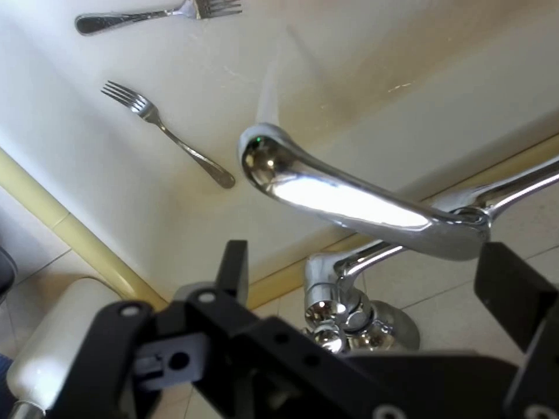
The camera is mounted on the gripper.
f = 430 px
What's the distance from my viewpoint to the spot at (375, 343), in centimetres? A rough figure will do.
32 centimeters
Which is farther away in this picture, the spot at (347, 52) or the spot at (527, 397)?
the spot at (347, 52)
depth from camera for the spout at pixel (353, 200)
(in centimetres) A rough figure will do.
21 centimeters
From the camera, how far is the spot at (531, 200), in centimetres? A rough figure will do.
39 centimeters
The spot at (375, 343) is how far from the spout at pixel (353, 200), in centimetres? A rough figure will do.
16 centimeters
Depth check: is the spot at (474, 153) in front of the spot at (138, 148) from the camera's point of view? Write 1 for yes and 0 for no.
1
